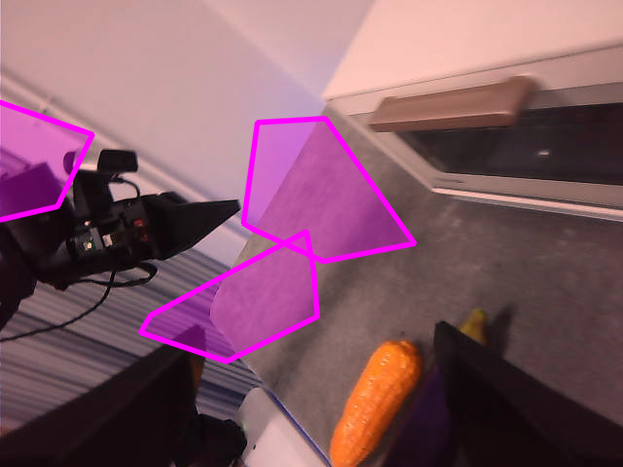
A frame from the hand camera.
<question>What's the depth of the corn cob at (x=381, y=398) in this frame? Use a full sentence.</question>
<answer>From the viewpoint of this photo, the corn cob at (x=381, y=398) is 404 millimeters away.</answer>
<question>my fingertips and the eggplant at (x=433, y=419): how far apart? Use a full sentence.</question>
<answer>The separation between the fingertips and the eggplant at (x=433, y=419) measures 271 millimeters.</answer>
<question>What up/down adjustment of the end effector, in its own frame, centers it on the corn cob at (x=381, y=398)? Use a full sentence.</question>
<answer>The up/down move of the end effector in its own frame that lines it up with the corn cob at (x=381, y=398) is 217 millimeters down.</answer>
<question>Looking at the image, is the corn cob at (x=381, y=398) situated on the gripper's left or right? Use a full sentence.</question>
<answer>Measured against the claw, the corn cob at (x=381, y=398) lies right.</answer>
